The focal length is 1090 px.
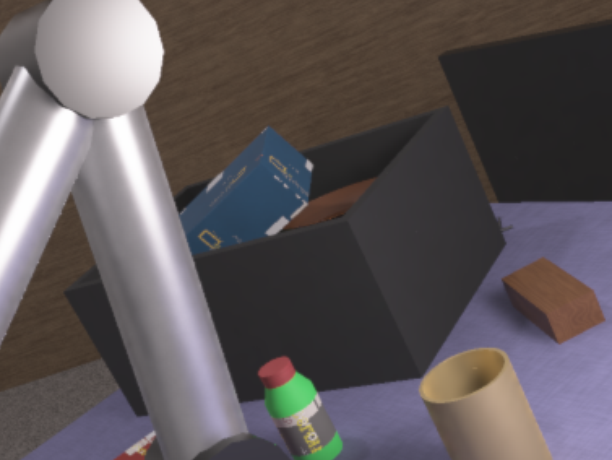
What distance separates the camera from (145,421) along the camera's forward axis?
3.974 feet

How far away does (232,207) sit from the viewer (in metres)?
1.109

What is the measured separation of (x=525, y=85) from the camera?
4.975 feet

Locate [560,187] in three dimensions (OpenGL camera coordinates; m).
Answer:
(0.362, 0.060, -1.570)

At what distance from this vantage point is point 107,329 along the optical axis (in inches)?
46.53

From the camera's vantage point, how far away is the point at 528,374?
3.072ft

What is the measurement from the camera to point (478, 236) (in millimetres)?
1163

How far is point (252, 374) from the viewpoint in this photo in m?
1.115

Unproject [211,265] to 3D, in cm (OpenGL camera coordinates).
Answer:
(-9.2, -3.5, -106.7)

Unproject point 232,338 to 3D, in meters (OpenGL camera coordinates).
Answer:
(-0.074, -0.110, -1.103)

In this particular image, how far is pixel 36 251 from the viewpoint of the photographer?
68.3 cm

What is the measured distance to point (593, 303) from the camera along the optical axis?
3.136 ft
